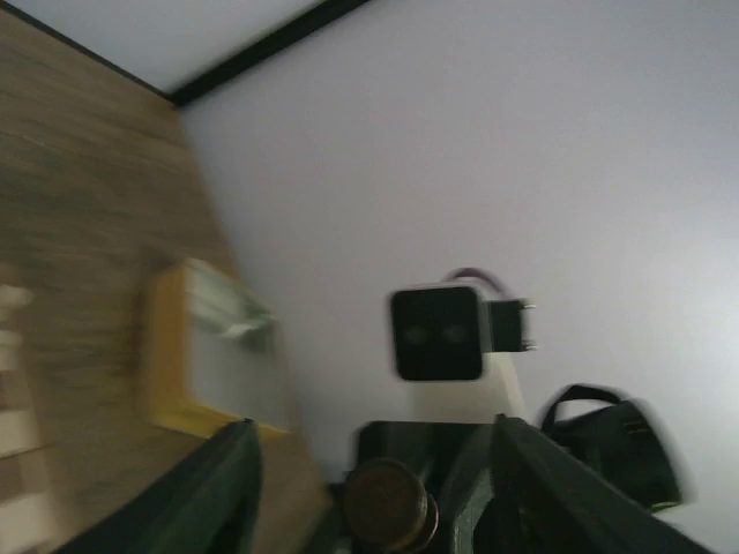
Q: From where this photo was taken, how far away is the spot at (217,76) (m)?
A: 0.782
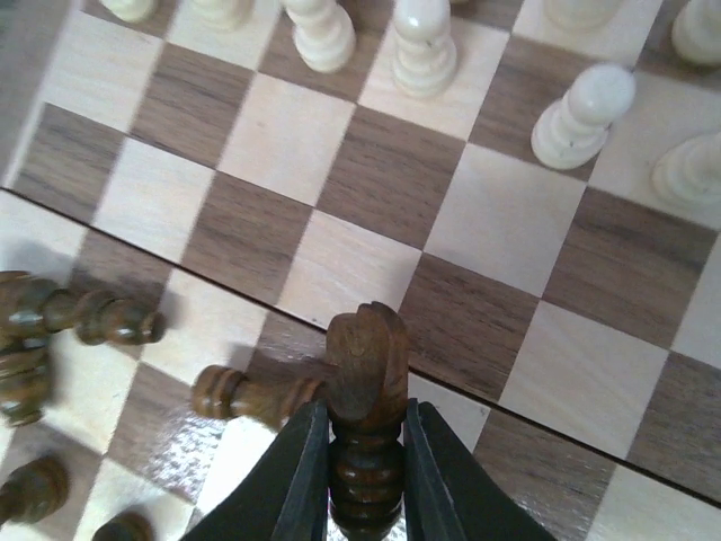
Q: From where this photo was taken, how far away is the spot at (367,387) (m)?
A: 0.084
